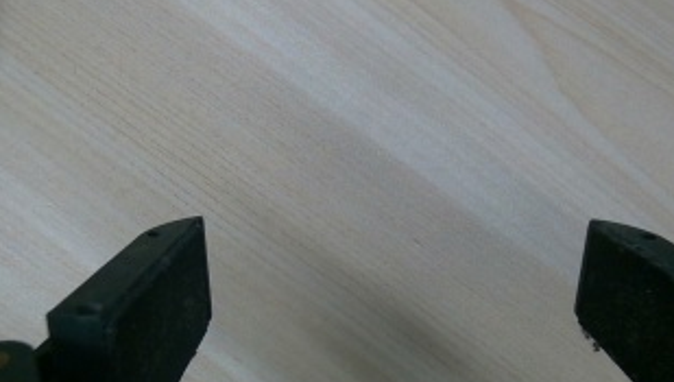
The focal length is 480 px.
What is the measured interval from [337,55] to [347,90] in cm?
1.3

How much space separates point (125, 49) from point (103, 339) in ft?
0.390

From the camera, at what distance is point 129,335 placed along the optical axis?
6.5 centimetres

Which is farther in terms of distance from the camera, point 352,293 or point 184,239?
point 352,293

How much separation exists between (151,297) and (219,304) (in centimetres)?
6.9

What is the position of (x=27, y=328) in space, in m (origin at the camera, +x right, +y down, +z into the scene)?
(-0.087, 0.039, 0.134)

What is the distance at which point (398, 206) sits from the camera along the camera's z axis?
0.478 ft

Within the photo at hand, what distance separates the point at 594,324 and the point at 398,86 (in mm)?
94

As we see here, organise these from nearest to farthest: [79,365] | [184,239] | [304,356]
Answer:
[79,365] → [184,239] → [304,356]

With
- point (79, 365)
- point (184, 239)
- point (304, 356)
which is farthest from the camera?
point (304, 356)

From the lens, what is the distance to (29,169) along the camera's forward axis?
144mm

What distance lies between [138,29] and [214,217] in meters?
0.066

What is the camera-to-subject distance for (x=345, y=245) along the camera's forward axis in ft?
0.467

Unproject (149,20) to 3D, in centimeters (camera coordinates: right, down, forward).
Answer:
(-6.0, -5.4, 15.6)

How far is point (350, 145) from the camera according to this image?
14.9cm

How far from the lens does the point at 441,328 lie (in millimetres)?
138

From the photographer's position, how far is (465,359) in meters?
0.136

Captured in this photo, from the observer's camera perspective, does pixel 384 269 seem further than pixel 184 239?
Yes

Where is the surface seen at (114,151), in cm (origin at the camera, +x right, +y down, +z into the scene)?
(-6.7, -1.2, 14.6)

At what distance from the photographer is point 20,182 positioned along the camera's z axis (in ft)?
0.469

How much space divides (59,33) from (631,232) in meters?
0.167

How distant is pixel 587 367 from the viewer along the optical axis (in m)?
0.137

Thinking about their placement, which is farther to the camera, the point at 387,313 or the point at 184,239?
the point at 387,313
